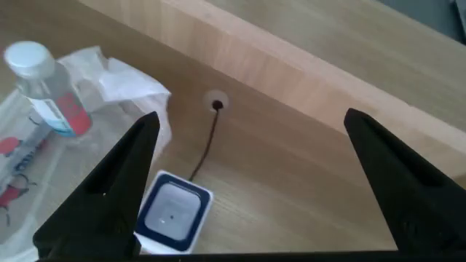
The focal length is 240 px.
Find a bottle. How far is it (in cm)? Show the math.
Position in the image: (44, 84)
Opposite edges: (31, 102), (67, 72)
Span in the image = √((67 − 31)² + (102 − 72)²) = 47 px
Real span ≈ 5.4 cm
Distance = focal length × real span / span in the image = 240 × 5.4 / 47 = 27.6 cm
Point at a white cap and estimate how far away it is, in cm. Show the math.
Position in the image: (30, 59)
Opposite edges: (29, 41), (29, 78)
Span in the image = 78 − 41 = 37 px
Real span ≈ 4.1 cm
Distance = focal length × real span / span in the image = 240 × 4.1 / 37 = 26.6 cm
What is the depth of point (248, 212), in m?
0.427
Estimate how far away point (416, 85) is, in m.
0.286
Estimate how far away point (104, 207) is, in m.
0.071
